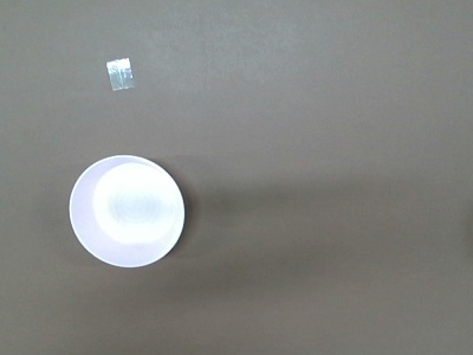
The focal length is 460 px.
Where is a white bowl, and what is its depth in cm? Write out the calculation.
Location: (127, 202)
Opposite edges: (70, 211), (183, 211)
Size in the image = 183 - 70 = 113 px
Physical size ≈ 12.0 cm
Distance from the camera = focal length · physical size / size in the image = 460 · 12.0 / 113 = 48.8 cm
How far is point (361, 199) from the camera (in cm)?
51.7
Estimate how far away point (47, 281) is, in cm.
53.7
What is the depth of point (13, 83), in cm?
48.0
